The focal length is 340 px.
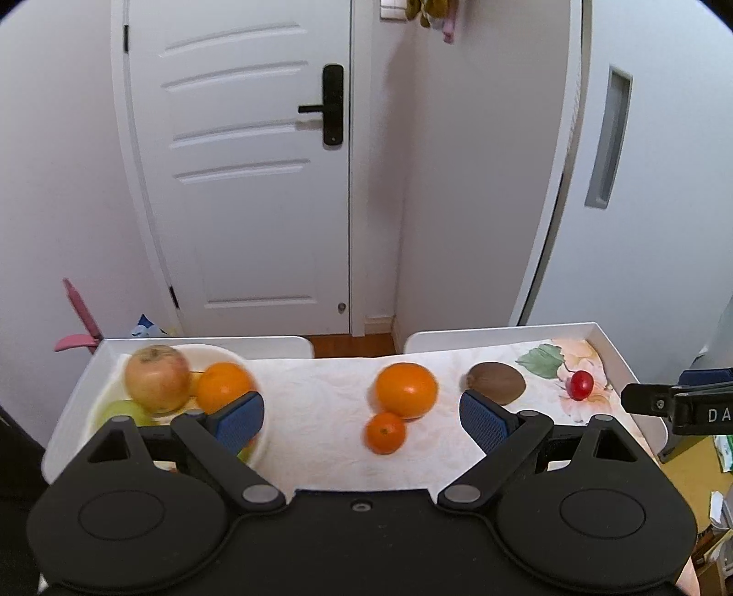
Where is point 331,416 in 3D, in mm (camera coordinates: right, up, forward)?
(-29, -97, 326)

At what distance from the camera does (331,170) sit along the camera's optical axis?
1.064 meters

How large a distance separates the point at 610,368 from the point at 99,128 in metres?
1.397

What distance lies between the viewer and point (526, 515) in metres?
0.050

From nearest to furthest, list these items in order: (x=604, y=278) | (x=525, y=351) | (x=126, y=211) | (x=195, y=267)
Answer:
(x=525, y=351) → (x=604, y=278) → (x=126, y=211) → (x=195, y=267)

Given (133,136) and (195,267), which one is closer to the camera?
(133,136)

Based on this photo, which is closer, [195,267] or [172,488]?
[172,488]

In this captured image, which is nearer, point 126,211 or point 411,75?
point 411,75

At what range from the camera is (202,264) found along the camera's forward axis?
1.234 m

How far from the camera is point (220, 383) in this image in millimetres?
292

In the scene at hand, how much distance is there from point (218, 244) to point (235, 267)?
0.382 ft

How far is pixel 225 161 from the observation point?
3.286ft

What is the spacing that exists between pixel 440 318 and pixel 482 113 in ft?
1.651

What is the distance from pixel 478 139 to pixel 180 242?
1.107 m

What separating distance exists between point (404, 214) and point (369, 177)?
18.4 centimetres

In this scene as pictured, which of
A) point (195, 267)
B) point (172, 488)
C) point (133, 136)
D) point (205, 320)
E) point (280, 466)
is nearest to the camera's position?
point (172, 488)

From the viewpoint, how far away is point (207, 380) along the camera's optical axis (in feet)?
0.963

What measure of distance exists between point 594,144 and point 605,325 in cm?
34.8

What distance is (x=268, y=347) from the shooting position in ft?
1.201

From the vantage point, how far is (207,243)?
118.5cm

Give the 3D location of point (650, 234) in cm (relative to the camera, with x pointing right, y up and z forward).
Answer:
(47.2, 13.6, 39.8)

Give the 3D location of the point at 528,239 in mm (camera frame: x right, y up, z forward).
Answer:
(221, 104, 408)

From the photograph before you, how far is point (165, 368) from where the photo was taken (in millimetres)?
281
